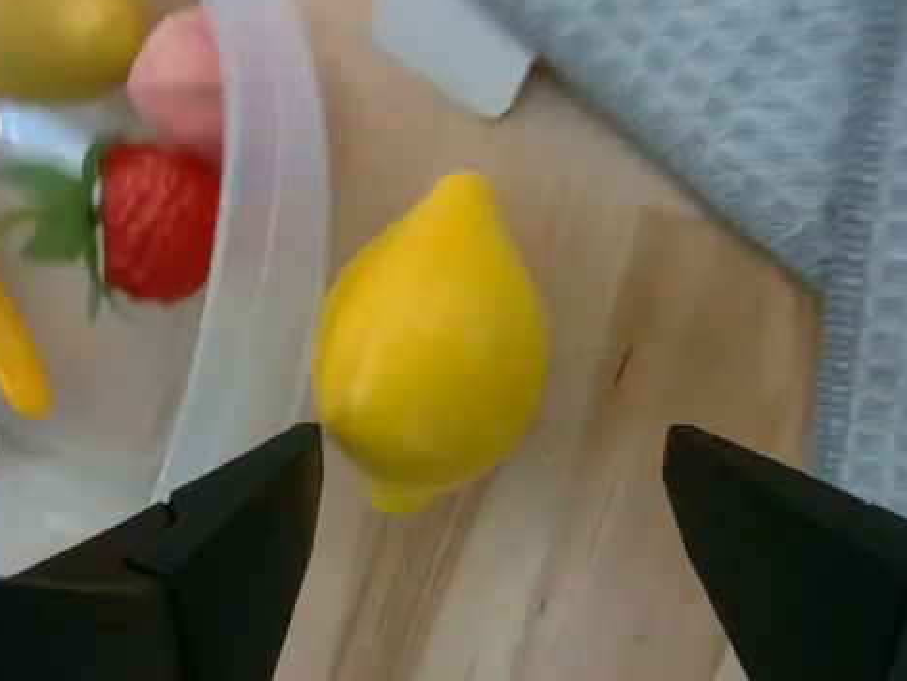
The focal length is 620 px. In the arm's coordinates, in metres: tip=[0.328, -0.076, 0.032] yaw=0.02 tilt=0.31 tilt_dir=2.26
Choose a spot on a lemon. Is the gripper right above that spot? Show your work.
Lemon: pixel (430, 355)
Where the gripper would land: (495, 446)
Offset right in the image ≈ -0.010 m
Offset up in the image ≈ 0.017 m
Image right, in the arm's axes = (cos(yaw), sin(yaw)) = (cos(0.02), sin(0.02)) = (1.000, 0.020)
Image up, in the arm's axes = (-sin(yaw), cos(yaw)) = (-0.020, 1.000)
Move = offset right × image right + offset up × image up = -0.010 × (1.000, 0.020) + 0.017 × (-0.020, 1.000) = (-0.010, 0.017) m
Goal = tip + move = (0.328, -0.076) + (-0.010, 0.017) = (0.318, -0.059) m
Distance to move = √((-0.010)² + 0.017²) = 0.01972 m
Lined up (within 0.02 m)? 0.01972 < 0.02, so yes
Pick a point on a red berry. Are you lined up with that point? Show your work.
Red berry: pixel (158, 181)
Where the gripper would land: (495, 446)
Offset right in the image ≈ -0.062 m
Offset up in the image ≈ 0.047 m
Image right, in the arm's axes = (cos(yaw), sin(yaw)) = (cos(0.02), sin(0.02)) = (1.000, 0.020)
Image up, in the arm's axes = (-sin(yaw), cos(yaw)) = (-0.020, 1.000)
Move = offset right × image right + offset up × image up = -0.062 × (1.000, 0.020) + 0.047 × (-0.020, 1.000) = (-0.063, 0.046) m
Goal = tip + move = (0.328, -0.076) + (-0.063, 0.046) = (0.265, -0.030) m
Distance to move = √((-0.063)² + 0.046²) = 0.078 m
Lined up (within 0.02 m)? 0.078 ≥ 0.02, so no
